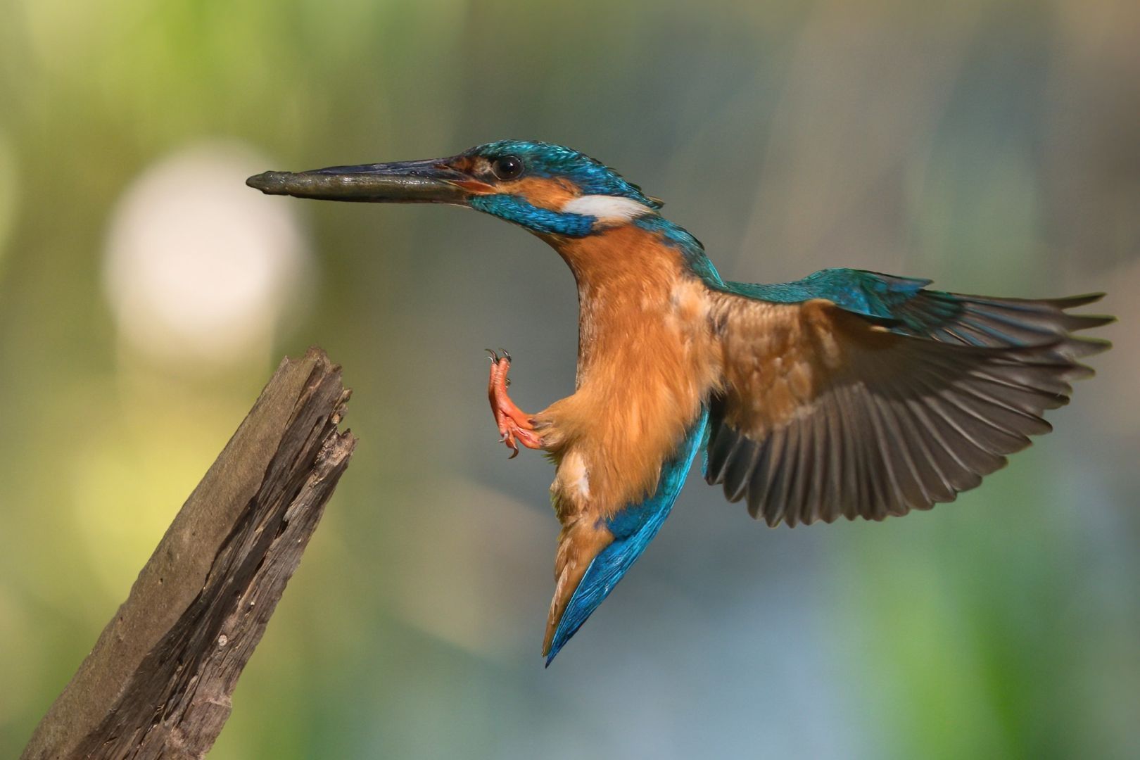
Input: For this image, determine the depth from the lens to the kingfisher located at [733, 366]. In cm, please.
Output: The camera is 28.2 cm from the kingfisher located at [733, 366].
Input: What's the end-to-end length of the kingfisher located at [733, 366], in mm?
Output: That's around 152 mm.
